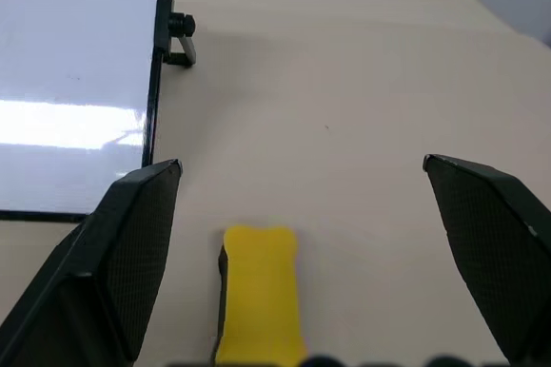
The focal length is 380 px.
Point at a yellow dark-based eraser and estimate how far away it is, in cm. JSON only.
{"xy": [261, 333], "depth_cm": 16.7}
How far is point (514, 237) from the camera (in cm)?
6.9
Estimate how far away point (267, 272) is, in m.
0.19
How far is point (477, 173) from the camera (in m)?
0.08
